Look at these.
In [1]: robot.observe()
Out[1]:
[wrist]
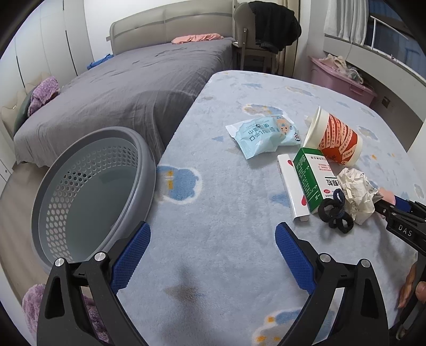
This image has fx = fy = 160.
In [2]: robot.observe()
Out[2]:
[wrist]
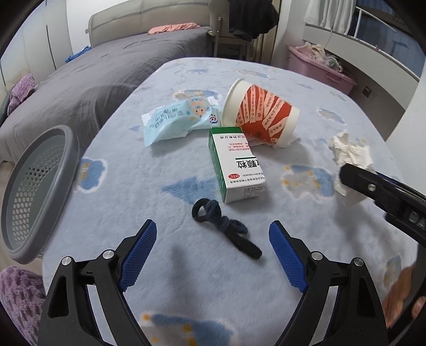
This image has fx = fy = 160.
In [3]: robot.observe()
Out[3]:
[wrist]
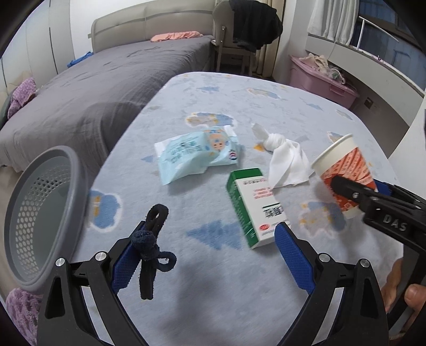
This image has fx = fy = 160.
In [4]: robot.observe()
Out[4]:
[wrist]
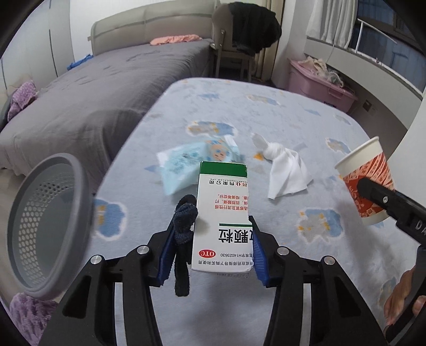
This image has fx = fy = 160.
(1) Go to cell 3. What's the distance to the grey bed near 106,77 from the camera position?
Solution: roughly 14.4 inches
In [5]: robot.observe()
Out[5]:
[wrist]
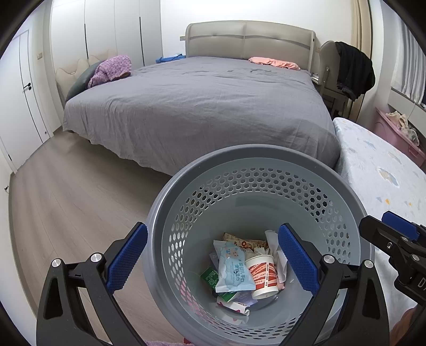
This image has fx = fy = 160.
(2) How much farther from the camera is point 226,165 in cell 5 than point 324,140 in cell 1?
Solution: 2.5 inches
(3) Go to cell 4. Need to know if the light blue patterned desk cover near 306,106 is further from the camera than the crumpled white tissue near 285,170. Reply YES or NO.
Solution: YES
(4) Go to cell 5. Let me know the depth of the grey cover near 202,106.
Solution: roughly 14.5 inches
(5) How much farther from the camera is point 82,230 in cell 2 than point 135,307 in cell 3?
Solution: 0.9 inches
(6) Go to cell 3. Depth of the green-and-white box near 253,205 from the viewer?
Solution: roughly 5.9 inches
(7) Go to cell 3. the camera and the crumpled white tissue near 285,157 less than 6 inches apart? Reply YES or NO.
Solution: NO
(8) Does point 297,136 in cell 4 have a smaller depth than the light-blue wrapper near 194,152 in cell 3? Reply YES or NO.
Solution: NO
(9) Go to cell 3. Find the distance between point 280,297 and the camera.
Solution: roughly 4.7 inches
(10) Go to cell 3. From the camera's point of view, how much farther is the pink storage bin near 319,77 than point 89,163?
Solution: roughly 17.4 inches
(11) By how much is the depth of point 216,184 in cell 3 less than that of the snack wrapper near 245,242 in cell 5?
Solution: 5.5 inches
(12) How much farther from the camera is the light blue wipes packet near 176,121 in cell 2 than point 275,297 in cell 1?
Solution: 3.0 inches
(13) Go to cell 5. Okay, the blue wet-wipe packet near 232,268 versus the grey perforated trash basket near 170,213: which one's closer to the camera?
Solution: the grey perforated trash basket
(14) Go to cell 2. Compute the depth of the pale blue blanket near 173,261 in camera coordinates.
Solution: roughly 4.9 inches
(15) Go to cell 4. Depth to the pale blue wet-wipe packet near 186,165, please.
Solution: roughly 7.6 inches
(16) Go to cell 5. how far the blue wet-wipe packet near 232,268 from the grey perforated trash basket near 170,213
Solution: roughly 6.9 inches
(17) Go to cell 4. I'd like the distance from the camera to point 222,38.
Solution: roughly 40.1 inches
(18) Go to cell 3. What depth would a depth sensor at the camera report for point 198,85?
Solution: roughly 14.6 inches
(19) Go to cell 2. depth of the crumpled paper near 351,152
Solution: roughly 4.2 inches
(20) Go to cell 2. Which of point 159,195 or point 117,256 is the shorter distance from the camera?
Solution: point 117,256
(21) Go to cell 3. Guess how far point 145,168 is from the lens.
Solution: roughly 8.1 inches
